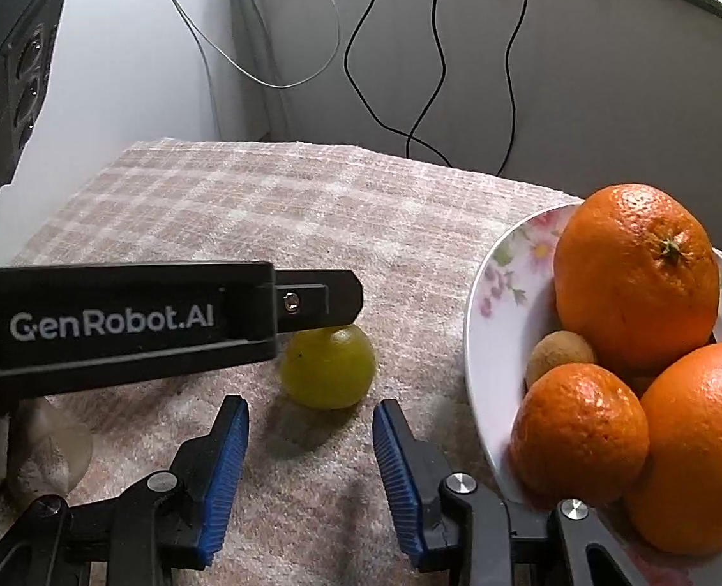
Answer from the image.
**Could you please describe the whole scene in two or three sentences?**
A black robotic gripper with blue ridged fingertips reaches over a table covered with a checked beige and white cloth, where a round yellow-green fruit sits near the fingers. On the right, a white plate with a floral pattern holds orange citrus fruits and a small brown round item. Some thin cables hang against the pale wall behind the table.

**what is distance of the white flowered plate seen at 499,283 to the camera
In cm, please. Round it. Number only.**
14

**Do you think the yellow-green fruit seen at 328,367 or pixel 313,2 is closer to the camera?**
yellow-green fruit seen at 328,367

**Say how far pixel 260,456 is from the yellow-green fruit seen at 328,367. In cm, please. Round it. Number only.**
4

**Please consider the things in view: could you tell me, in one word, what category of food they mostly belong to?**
Fruit

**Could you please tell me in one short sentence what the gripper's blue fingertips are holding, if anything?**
The blue fingertips are open and do not appear to be holding anything.

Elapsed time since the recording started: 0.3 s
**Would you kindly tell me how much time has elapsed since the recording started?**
0.3 s

